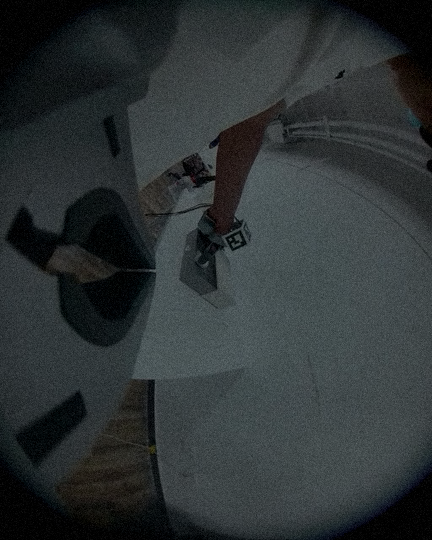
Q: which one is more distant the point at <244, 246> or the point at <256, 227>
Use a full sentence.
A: Comparing the point at <244, 246> with the point at <256, 227>, the object at greater depth is the point at <256, 227>.
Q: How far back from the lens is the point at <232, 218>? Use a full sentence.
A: The camera is separated from the point at <232, 218> by 35.2 centimetres.
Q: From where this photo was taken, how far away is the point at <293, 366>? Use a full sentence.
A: Looking through the camera, the point at <293, 366> is about 43.8 centimetres away.
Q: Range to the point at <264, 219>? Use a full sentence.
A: The point at <264, 219> has a depth from the camera of 105.0 centimetres.
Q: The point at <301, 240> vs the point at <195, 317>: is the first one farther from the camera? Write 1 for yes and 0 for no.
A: 1
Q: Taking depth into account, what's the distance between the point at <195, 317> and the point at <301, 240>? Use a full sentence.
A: The vector from the point at <195, 317> to the point at <301, 240> has a length of 82.7 centimetres.
